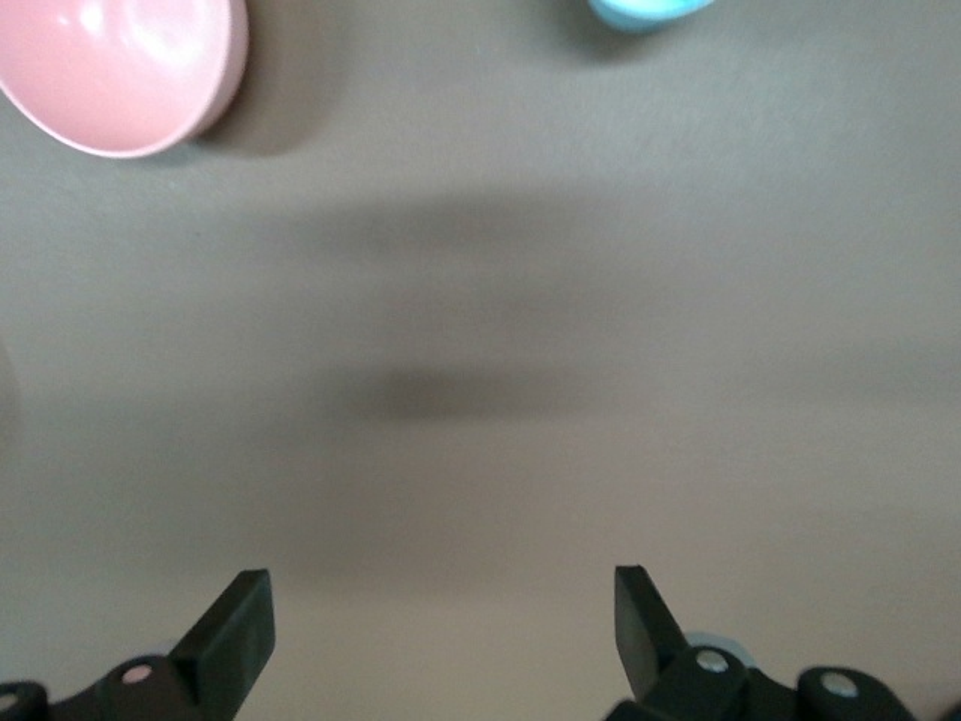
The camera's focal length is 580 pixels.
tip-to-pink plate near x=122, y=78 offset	187 millimeters to the left / 197 millimeters up / 179 millimeters forward
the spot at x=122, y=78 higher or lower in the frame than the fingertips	higher
